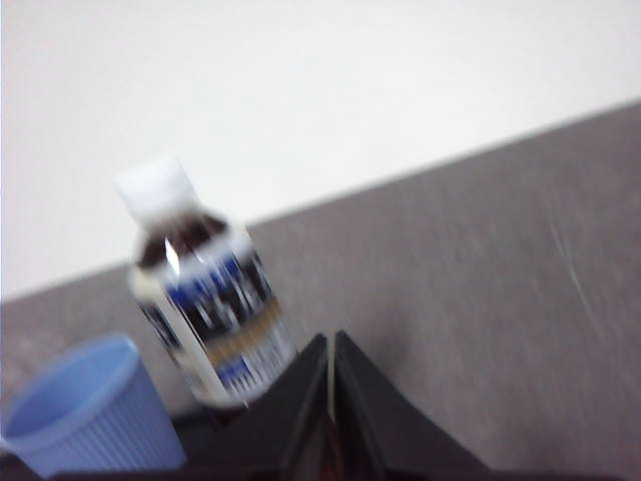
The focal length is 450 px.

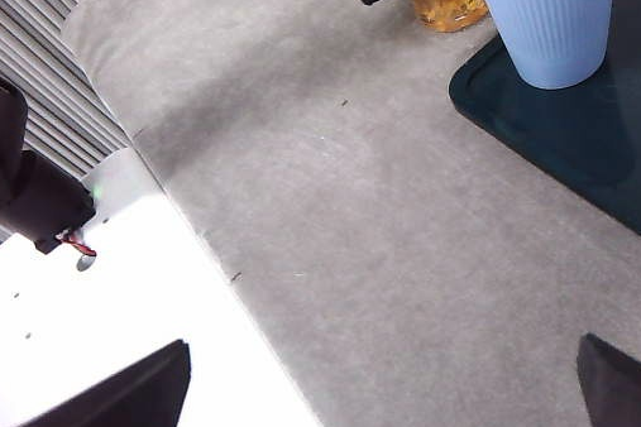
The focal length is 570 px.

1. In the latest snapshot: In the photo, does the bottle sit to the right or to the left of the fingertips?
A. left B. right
B
